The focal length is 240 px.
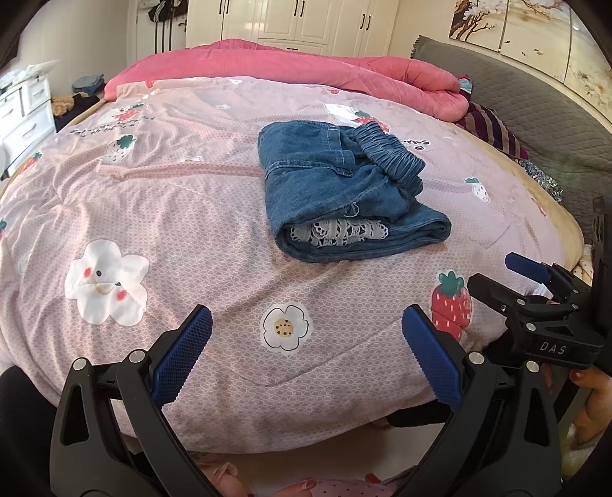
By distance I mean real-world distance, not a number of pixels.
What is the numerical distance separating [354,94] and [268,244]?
27.67 inches

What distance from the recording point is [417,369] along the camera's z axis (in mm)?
156

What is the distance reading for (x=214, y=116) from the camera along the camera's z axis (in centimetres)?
40.3

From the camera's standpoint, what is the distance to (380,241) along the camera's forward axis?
0.207 m

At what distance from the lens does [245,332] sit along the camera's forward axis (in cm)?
14.7

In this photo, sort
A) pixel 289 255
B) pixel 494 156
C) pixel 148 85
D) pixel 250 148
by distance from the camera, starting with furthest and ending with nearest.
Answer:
pixel 494 156
pixel 148 85
pixel 250 148
pixel 289 255

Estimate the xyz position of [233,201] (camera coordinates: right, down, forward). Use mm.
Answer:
(-73, -44, 230)

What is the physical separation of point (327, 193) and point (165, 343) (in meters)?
0.142

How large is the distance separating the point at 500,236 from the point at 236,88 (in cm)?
71.8

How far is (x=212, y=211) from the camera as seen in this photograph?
216mm

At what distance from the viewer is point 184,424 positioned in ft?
0.362

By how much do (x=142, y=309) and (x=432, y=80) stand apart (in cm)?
140.6

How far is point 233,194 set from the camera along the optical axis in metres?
0.239

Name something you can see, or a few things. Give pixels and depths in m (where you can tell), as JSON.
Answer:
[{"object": "rolled pink duvet", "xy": [306, 69], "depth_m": 0.625}, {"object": "grey headboard", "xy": [536, 114]}, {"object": "pink strawberry-print bedspread", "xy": [152, 199], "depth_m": 0.219}]

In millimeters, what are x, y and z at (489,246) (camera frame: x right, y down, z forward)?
(260, 1, 257)

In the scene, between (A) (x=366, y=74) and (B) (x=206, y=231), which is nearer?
(B) (x=206, y=231)

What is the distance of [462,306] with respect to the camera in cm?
19.2

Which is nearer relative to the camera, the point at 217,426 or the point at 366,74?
the point at 217,426
